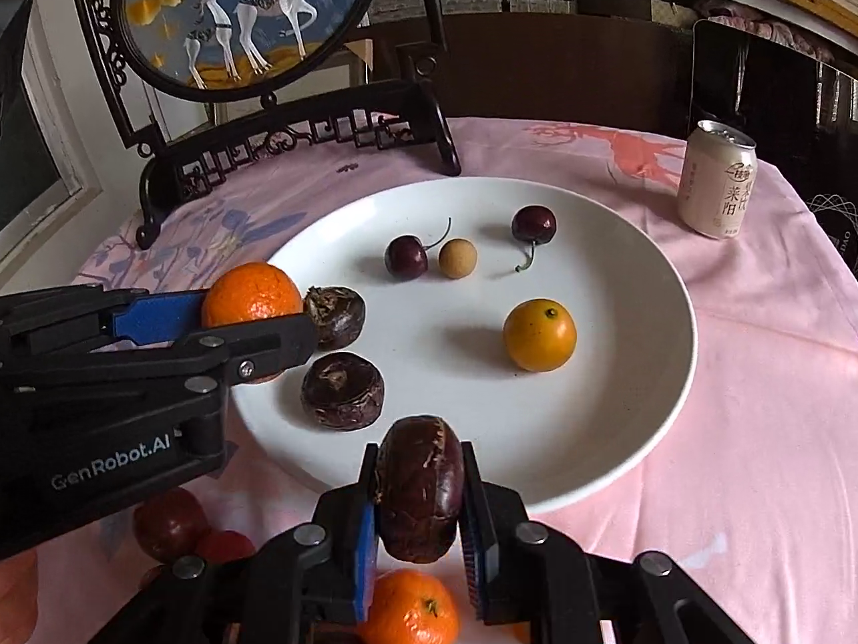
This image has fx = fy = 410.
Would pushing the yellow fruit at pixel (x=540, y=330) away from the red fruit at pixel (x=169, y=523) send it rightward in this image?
yes

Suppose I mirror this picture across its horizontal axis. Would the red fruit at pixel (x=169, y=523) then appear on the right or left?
left

